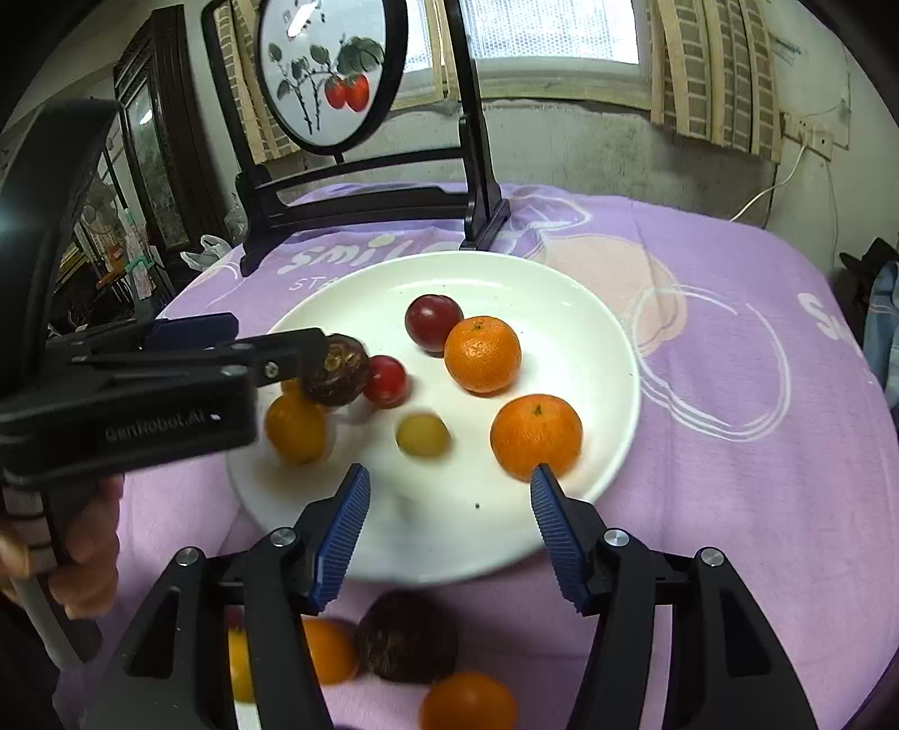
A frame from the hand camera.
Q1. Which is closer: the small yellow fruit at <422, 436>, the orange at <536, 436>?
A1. orange

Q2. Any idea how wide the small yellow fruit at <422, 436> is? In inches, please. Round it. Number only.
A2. 1

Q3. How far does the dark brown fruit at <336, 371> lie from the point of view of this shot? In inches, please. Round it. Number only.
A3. 7

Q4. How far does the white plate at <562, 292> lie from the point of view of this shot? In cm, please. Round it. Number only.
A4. 23

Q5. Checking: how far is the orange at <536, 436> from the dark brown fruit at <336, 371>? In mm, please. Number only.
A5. 104

